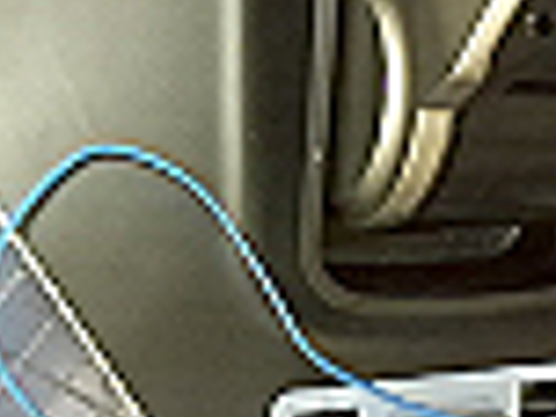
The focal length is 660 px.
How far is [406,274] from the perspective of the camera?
383mm

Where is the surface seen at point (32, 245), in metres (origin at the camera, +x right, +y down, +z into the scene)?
(-0.111, 0.017, 0.297)

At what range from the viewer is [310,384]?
34.8cm

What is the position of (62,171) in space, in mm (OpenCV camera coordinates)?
(-97, -16, 296)

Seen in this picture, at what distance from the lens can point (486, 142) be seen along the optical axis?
28.1cm

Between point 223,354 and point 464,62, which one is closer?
point 464,62

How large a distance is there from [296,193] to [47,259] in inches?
4.75

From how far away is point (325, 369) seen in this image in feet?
1.103

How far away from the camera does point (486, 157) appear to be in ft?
0.935

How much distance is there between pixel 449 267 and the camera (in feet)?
1.337

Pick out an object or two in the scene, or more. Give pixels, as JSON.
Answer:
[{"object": "thin blue cable", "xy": [32, 201]}]

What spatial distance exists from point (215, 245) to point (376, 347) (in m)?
0.108

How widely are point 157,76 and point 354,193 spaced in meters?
0.110

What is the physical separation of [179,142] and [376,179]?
0.099 meters

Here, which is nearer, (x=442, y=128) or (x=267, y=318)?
(x=442, y=128)

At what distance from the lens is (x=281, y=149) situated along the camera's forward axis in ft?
1.065

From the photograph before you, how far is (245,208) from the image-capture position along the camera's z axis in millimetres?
331

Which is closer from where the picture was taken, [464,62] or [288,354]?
[464,62]
